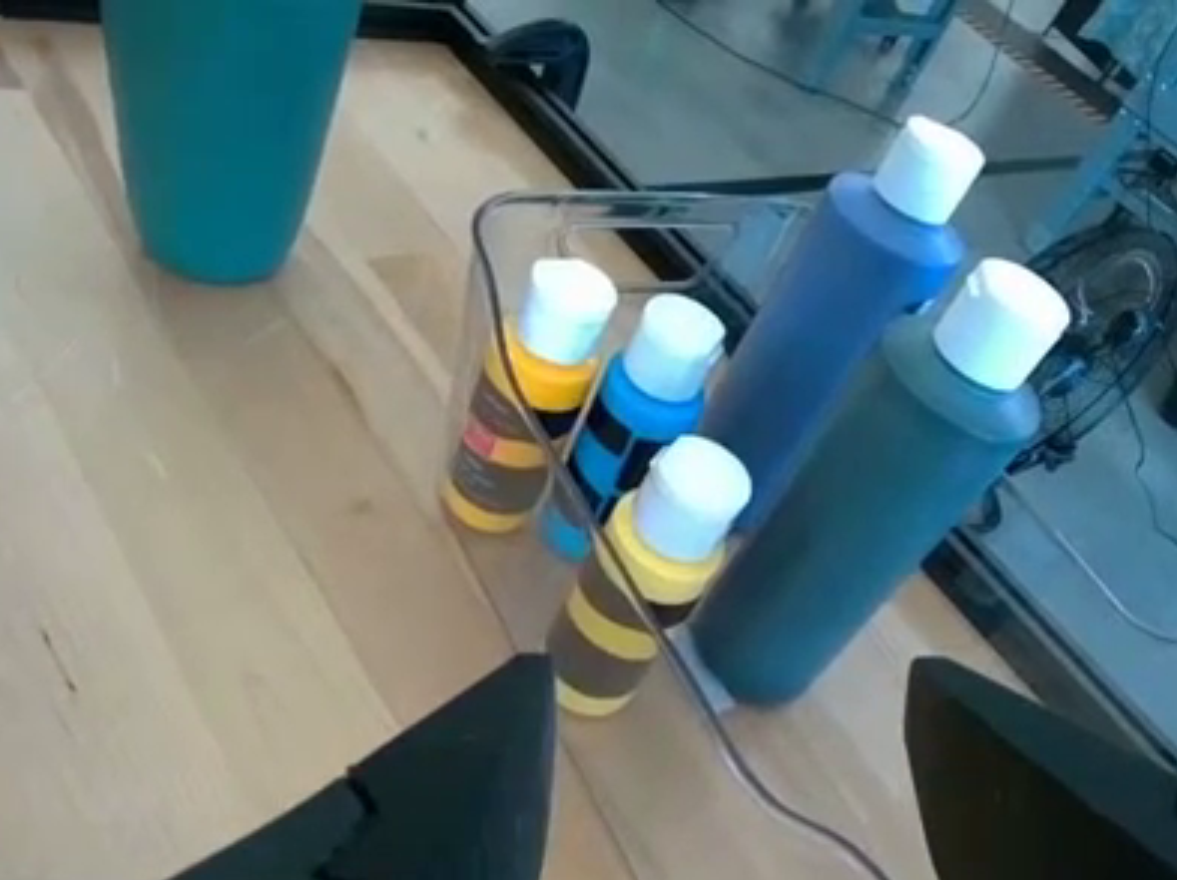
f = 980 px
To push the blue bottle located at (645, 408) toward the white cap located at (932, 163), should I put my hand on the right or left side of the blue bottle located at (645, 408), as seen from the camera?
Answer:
left
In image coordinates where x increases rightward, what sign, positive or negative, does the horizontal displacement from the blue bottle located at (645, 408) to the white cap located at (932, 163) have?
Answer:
positive
